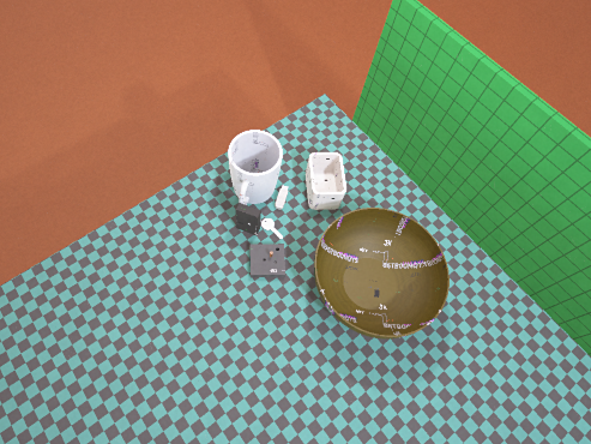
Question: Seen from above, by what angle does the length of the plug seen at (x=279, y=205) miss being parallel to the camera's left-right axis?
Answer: 75 degrees

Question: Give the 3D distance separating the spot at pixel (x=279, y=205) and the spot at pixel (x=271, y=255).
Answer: 0.112 m

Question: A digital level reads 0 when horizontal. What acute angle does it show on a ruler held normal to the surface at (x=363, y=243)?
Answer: 56 degrees

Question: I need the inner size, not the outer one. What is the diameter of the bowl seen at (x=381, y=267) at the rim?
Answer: 0.226 m

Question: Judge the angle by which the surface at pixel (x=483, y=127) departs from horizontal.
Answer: 90 degrees

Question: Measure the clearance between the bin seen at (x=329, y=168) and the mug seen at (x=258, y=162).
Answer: 0.061 m

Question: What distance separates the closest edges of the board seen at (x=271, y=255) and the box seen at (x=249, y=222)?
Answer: 0.023 m

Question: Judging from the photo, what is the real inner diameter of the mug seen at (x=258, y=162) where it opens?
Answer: 0.090 m

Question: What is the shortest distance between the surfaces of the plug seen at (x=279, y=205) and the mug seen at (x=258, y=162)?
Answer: 0.011 m

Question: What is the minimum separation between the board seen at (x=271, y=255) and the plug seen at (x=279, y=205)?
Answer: 0.078 m

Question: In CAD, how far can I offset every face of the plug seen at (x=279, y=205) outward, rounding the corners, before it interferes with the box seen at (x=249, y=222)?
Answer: 0.055 m

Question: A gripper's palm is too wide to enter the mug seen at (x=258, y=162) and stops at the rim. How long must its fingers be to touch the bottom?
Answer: 0.121 m

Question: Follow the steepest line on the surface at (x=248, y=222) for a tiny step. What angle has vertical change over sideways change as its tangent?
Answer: 90 degrees

